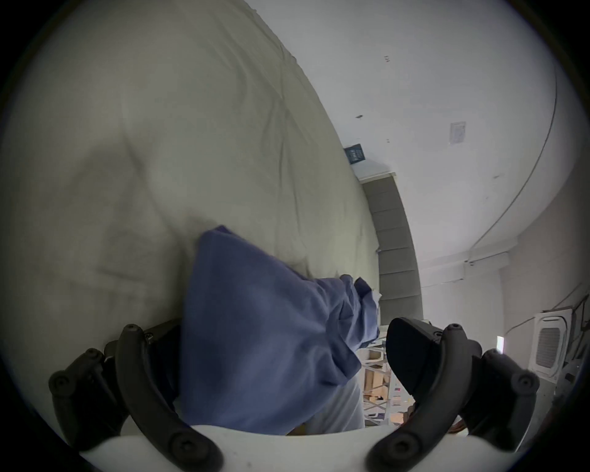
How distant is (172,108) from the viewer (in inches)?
3.91

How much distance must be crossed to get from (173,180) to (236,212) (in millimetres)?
65

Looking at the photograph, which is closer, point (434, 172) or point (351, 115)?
point (351, 115)

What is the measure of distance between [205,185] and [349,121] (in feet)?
3.947

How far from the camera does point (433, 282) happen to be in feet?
7.995

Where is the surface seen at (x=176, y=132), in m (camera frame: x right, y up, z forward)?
(-0.097, 0.085, 0.104)

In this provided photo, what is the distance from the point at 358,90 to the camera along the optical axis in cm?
78.1

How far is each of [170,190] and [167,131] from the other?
52 mm

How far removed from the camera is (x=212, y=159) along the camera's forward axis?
0.138 metres

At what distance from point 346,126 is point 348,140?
0.114 meters

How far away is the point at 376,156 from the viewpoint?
1148 millimetres

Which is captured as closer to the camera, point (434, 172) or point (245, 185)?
point (245, 185)

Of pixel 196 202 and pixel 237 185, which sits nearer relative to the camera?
pixel 196 202

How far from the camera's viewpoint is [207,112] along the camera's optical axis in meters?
0.134

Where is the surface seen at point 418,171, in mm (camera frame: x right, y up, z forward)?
(1032, 547, 1160)

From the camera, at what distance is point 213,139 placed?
0.140m

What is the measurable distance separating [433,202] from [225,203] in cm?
190.3

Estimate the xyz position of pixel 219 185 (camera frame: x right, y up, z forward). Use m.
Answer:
(-0.067, 0.046, 0.142)

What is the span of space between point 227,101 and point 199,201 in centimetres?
13.9

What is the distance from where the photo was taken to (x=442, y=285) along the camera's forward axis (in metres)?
2.378

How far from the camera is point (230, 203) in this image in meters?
0.150

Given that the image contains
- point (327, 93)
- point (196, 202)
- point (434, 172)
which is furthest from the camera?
point (434, 172)

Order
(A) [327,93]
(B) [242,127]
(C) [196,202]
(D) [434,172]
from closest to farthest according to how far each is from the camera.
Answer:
(C) [196,202] < (B) [242,127] < (A) [327,93] < (D) [434,172]
